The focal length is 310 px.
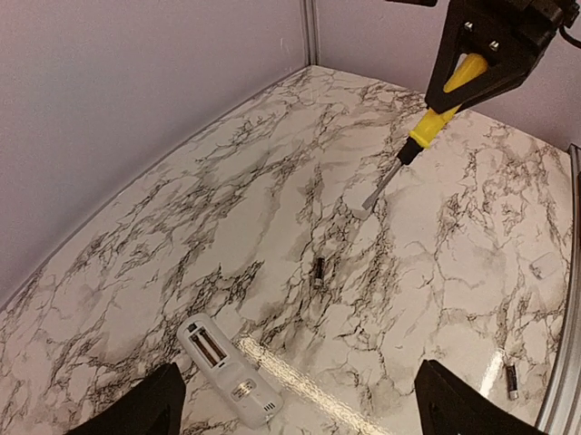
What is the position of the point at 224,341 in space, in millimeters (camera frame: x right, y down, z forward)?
(-76, 125, 304)

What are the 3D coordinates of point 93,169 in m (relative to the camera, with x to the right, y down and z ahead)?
(-0.364, -0.097, 0.465)

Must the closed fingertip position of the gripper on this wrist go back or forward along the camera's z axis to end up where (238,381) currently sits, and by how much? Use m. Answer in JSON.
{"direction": "forward", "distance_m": 0.175}

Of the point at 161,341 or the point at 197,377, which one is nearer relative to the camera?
the point at 197,377

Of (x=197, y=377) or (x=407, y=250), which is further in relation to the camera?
(x=407, y=250)

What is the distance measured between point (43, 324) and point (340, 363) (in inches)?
16.99

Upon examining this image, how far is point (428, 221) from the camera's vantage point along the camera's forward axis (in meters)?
0.396

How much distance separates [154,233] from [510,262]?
1.674 ft

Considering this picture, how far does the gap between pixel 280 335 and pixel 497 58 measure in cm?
31.9

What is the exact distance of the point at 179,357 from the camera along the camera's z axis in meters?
0.308

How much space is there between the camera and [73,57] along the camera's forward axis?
34.5 centimetres

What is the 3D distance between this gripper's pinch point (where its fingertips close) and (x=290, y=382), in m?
0.219

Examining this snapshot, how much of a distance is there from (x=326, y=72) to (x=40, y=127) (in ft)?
2.191

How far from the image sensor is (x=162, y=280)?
376mm

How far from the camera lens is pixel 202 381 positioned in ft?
0.948

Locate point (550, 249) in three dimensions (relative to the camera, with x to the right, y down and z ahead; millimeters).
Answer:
(370, 38, 339)

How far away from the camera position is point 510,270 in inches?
13.04

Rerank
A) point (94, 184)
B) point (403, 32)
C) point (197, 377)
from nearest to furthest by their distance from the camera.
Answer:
point (197, 377)
point (94, 184)
point (403, 32)

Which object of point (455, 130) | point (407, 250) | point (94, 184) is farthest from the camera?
point (455, 130)

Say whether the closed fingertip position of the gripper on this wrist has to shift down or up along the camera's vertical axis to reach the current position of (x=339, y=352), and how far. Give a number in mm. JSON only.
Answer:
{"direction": "down", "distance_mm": 82}

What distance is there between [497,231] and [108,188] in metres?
0.662

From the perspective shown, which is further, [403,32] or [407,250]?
[403,32]

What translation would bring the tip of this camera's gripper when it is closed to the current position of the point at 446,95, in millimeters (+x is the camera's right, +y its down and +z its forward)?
(99, -138, 82)

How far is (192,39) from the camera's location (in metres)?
0.503

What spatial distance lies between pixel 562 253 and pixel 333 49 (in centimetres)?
73.3

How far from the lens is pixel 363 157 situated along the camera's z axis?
49.4 centimetres

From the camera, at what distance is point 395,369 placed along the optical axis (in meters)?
0.280
